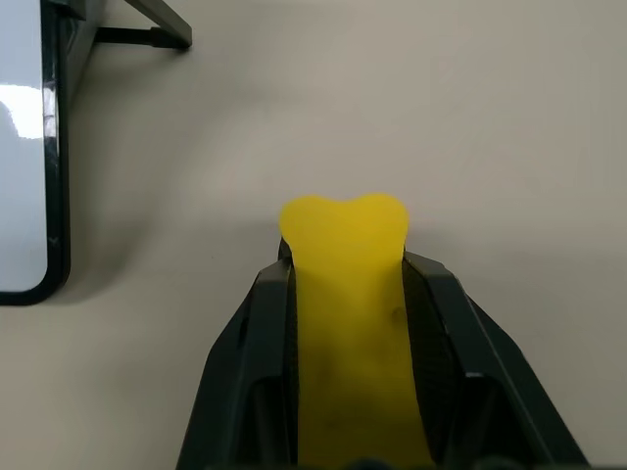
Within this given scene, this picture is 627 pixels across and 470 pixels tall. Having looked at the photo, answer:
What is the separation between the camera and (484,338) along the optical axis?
66mm

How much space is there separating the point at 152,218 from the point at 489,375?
0.093 metres

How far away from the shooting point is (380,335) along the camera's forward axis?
0.289 feet

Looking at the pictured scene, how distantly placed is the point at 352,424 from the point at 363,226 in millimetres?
47

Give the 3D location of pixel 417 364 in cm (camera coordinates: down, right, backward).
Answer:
(2.7, 2.3, -8.0)

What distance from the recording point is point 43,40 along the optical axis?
0.088 metres

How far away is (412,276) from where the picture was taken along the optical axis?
86mm

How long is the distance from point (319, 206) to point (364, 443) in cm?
5.7

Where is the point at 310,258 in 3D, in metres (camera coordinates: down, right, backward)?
(0.006, 0.000, -0.096)

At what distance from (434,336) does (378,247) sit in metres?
0.032

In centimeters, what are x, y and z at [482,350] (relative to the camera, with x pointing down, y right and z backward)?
(1.9, 2.9, -6.4)

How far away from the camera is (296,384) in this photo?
0.246 ft

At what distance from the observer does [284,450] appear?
66mm

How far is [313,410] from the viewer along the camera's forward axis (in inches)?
3.23

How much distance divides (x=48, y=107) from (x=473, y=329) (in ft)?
0.337

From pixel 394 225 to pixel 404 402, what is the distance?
0.043 metres

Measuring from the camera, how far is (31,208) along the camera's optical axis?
8.9 cm

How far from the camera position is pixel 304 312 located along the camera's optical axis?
0.294 ft
